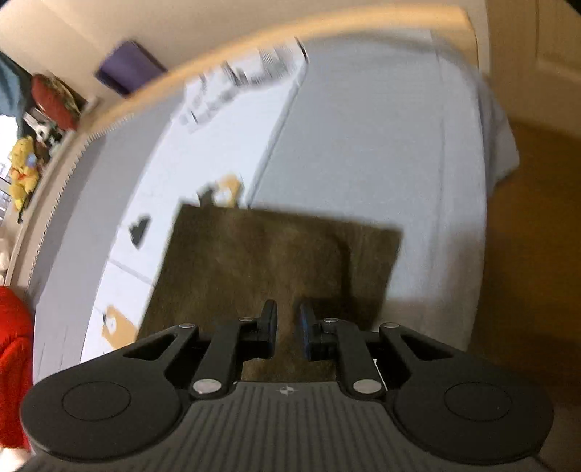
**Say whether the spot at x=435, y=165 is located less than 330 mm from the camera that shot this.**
Yes.

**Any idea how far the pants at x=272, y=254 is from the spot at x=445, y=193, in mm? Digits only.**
159

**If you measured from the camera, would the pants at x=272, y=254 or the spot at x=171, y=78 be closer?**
pants at x=272, y=254

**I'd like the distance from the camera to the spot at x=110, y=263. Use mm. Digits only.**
426

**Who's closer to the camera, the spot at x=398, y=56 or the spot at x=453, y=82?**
spot at x=453, y=82

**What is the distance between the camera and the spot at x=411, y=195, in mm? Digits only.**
213

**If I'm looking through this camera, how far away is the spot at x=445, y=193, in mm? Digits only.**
198

